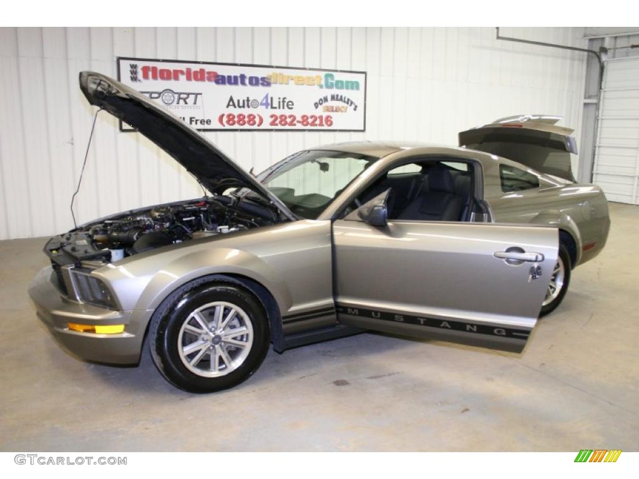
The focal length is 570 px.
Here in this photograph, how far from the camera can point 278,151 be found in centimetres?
921

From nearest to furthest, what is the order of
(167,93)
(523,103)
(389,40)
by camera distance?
1. (167,93)
2. (389,40)
3. (523,103)

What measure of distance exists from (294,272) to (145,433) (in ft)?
3.99

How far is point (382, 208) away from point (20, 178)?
5987mm

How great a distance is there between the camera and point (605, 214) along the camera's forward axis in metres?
5.30

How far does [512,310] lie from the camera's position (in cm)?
333

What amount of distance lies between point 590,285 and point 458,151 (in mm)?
2550

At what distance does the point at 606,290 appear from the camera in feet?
18.7

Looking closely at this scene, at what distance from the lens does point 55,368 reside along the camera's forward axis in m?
3.77

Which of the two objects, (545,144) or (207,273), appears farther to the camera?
(545,144)

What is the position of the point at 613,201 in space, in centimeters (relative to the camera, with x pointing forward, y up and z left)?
(1253, 83, -650)

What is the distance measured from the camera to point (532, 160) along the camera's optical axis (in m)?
5.59

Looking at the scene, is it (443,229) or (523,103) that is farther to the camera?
(523,103)

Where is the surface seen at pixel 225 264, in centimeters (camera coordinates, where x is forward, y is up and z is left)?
(325, -14, 54)

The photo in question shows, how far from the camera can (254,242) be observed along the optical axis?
3387 mm

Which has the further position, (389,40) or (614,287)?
(389,40)

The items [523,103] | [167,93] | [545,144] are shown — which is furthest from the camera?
[523,103]

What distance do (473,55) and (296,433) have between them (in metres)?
9.85

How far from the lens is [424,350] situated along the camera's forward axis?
4113 mm

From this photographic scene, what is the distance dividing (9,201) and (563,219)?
22.0 ft

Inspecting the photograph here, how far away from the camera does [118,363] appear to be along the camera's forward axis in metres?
3.21

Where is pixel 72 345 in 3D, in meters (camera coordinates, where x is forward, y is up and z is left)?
(3.20, -0.60, 1.39)

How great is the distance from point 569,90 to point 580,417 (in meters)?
11.4
